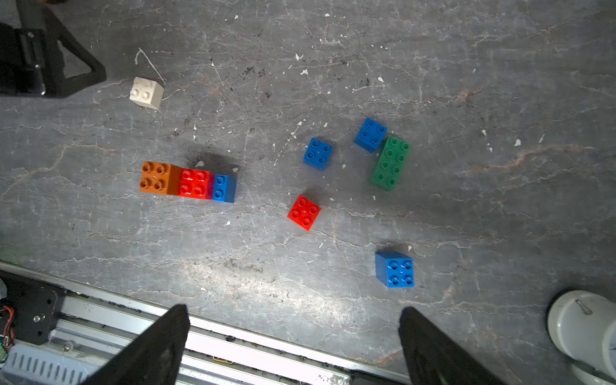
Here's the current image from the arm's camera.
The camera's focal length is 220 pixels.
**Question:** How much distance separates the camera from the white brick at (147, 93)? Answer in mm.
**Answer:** about 301 millimetres

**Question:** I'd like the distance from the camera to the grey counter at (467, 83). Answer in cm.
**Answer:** about 31 centimetres

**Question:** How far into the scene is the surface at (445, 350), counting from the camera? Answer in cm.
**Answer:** about 7 centimetres

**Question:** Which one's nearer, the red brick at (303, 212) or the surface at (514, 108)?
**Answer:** the red brick at (303, 212)

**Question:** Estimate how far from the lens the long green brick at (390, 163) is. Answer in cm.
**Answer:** about 29 centimetres

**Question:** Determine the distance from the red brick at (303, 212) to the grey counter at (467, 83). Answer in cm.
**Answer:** about 30 centimetres

